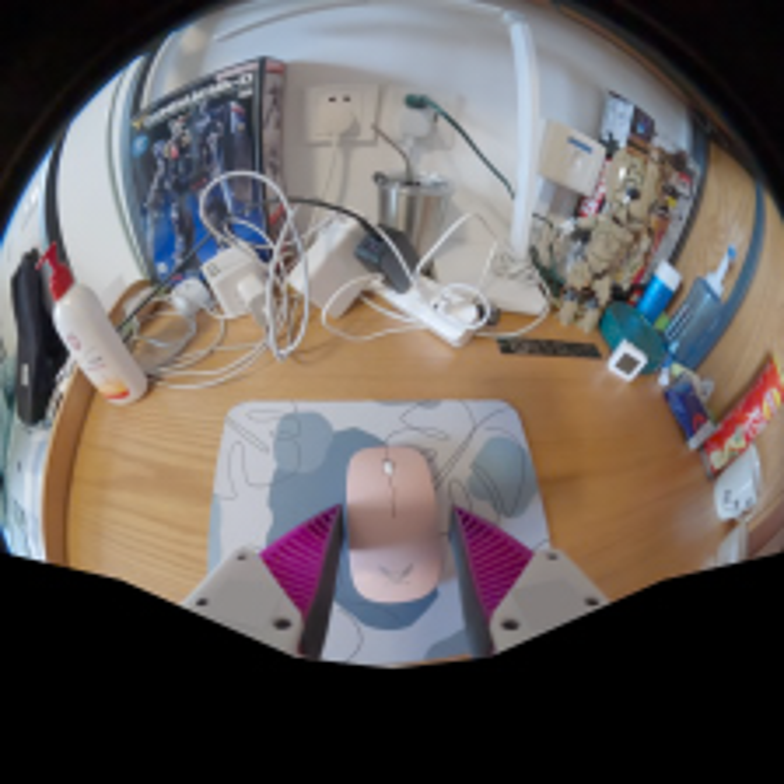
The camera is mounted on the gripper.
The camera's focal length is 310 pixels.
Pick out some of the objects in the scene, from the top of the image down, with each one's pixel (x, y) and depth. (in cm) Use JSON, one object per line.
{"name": "red snack package", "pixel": [589, 204], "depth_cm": 30.1}
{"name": "metal cup", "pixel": [418, 208], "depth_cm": 27.9}
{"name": "white power adapter", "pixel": [334, 264], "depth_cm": 26.3}
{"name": "white charging cable", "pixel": [526, 271], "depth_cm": 35.7}
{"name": "white power adapter", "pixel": [222, 274], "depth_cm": 27.3}
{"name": "white power strip", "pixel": [411, 302], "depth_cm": 30.4}
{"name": "mouse pad", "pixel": [281, 467], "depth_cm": 22.4}
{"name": "pink computer mouse", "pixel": [393, 533], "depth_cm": 17.3}

